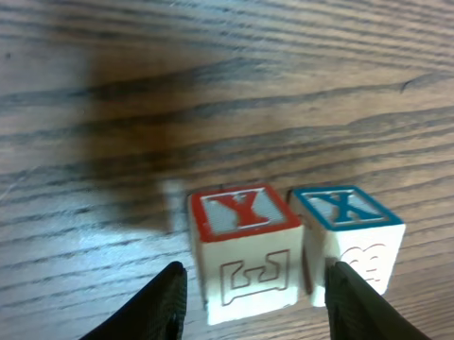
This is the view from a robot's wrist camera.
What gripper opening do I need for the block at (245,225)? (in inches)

1.2 inches.

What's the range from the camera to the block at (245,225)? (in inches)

3.4 inches.

